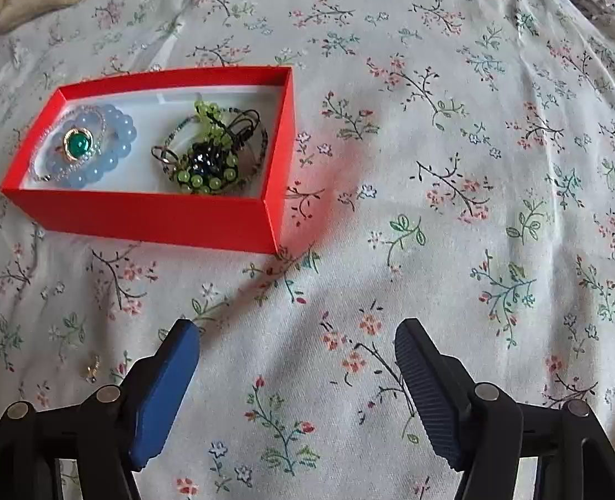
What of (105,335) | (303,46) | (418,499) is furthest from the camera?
(303,46)

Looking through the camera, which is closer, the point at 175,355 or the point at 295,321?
the point at 175,355

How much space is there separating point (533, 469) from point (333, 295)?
15.9 centimetres

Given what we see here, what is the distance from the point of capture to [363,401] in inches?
6.24

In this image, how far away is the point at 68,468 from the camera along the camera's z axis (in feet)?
0.444

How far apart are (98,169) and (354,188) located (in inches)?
6.11

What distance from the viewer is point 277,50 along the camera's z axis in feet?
0.832

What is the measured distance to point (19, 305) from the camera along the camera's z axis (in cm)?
17.8

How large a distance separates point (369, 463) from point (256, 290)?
0.358 ft

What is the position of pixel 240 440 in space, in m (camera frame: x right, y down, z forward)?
(-0.034, 0.098, 0.154)

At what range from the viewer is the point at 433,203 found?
0.198 m

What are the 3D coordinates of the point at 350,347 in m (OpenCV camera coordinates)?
(0.022, 0.049, 0.167)

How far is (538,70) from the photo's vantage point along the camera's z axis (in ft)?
0.765

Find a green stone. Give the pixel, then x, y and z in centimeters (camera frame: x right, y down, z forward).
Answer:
(79,145), at (-14.4, -6.5, 17.3)

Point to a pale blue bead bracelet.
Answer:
(110,150)

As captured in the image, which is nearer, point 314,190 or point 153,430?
point 153,430

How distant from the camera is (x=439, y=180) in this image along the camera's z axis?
0.672ft

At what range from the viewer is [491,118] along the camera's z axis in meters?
0.221

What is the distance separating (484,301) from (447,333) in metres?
0.030
